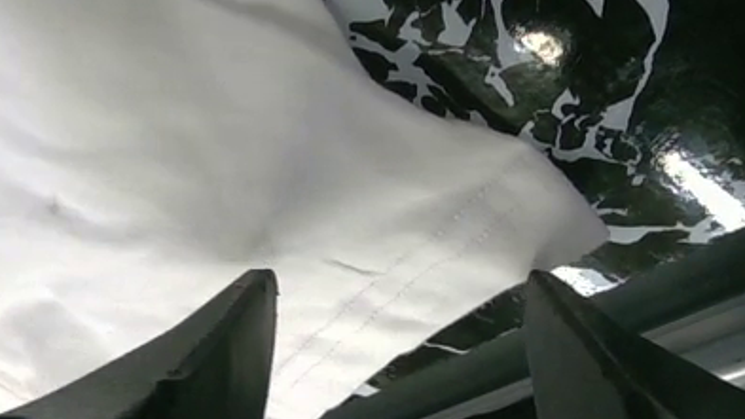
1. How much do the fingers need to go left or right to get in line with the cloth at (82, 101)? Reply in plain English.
Approximately 2.3 in to the left.
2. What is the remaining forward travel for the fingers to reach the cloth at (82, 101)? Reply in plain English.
Estimated 0.7 in.
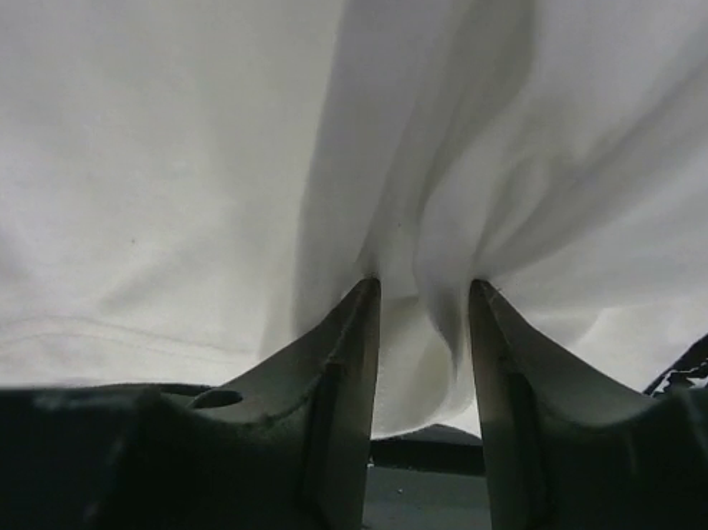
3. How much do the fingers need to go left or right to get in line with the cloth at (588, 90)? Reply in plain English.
Approximately 1.3 in to the right.
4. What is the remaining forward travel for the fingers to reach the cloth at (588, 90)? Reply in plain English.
Estimated 0.4 in.
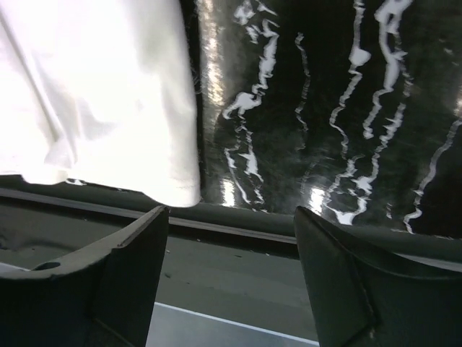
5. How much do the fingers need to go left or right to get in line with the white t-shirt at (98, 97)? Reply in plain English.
Approximately 3.0 in to the left.
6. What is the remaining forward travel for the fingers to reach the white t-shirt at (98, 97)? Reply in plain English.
Estimated 2.2 in.
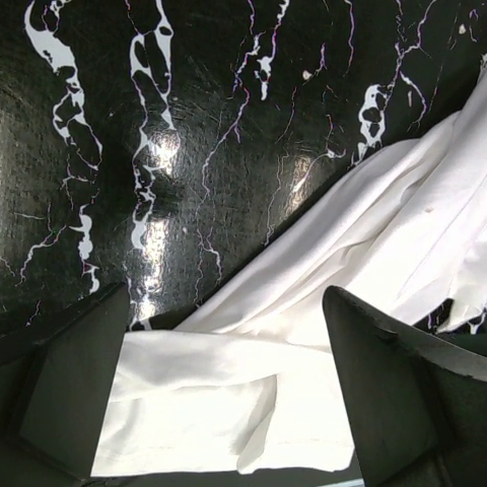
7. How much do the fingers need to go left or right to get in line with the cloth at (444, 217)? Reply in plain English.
Approximately 6.1 in to the right.
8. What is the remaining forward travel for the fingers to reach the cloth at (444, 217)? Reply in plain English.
Estimated 4.6 in.
